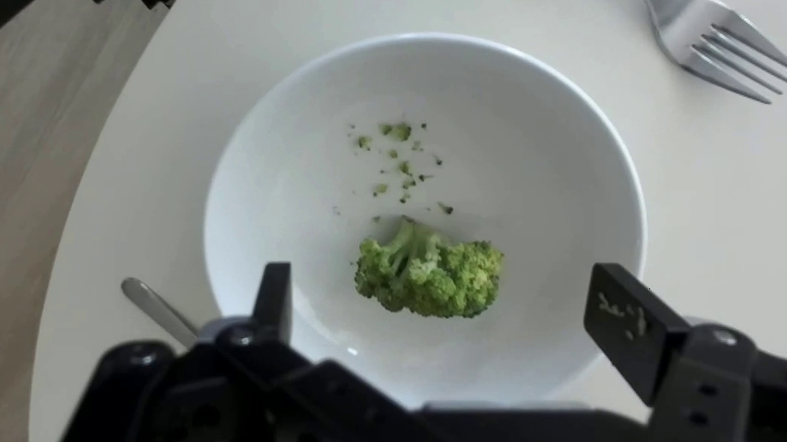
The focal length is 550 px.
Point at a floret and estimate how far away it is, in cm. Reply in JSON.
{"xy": [427, 268], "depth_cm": 26.0}
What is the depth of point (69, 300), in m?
0.32
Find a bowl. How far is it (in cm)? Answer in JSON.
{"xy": [548, 145], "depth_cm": 23.6}
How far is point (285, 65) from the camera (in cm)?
27.0
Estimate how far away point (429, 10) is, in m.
0.25
